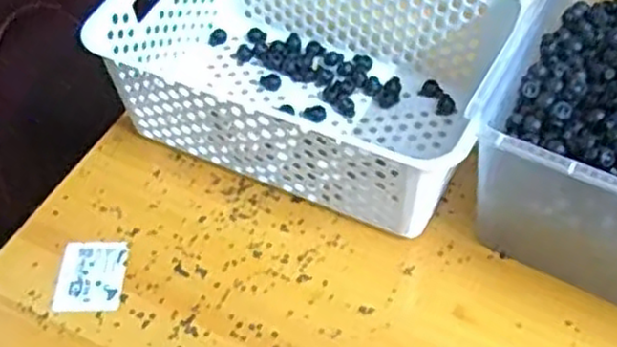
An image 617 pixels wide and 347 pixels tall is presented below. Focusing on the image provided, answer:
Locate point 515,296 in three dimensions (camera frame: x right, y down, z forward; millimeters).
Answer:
(153, 92, 532)

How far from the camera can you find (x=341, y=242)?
563 millimetres

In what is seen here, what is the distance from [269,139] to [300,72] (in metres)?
0.16

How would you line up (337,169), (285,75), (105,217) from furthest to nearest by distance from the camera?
(285,75) > (105,217) > (337,169)

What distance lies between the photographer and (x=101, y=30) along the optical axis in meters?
0.56

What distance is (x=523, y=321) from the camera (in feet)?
1.70

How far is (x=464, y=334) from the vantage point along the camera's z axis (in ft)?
1.69

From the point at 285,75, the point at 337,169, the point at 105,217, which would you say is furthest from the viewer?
the point at 285,75

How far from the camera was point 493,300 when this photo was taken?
0.53 meters

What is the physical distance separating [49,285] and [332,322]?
21.7 centimetres

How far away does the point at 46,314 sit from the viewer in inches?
20.75

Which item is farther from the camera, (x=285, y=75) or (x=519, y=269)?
(x=285, y=75)

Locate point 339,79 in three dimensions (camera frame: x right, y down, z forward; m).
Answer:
(0.028, -0.086, 0.658)

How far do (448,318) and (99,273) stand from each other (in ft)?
0.87

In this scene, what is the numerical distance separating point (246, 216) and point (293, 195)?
0.04 meters

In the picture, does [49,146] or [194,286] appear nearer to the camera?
[194,286]

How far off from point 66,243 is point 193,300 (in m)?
0.12

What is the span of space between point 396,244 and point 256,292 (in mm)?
116

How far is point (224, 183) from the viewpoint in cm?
60.0

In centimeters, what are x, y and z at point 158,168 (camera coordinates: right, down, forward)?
(-12.8, -0.4, 60.9)

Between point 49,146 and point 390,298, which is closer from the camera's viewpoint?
point 390,298

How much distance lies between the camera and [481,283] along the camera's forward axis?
1.770ft

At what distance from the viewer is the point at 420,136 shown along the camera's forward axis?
623 mm
